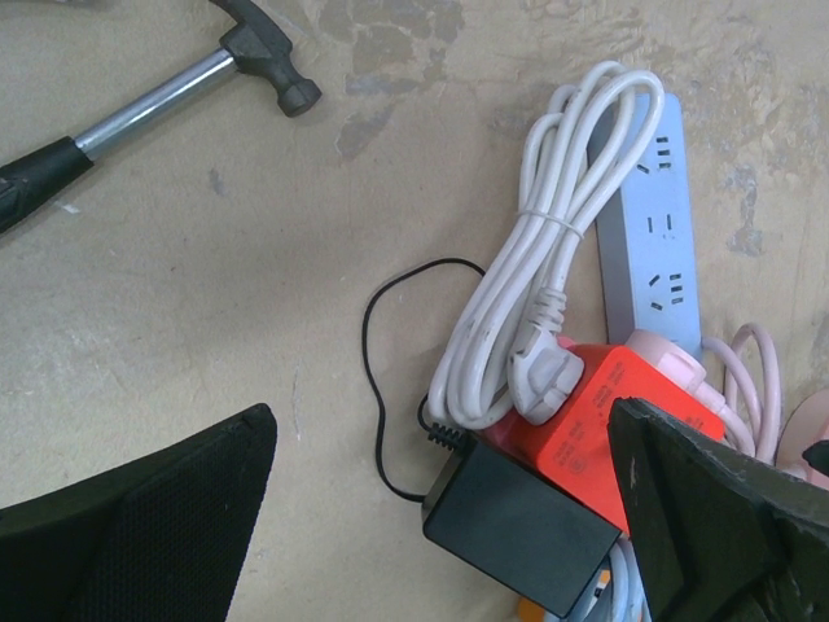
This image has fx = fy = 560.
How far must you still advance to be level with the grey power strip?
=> 0.140 m
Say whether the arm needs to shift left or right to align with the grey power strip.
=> Right
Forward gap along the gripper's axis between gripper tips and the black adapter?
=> 0.006 m
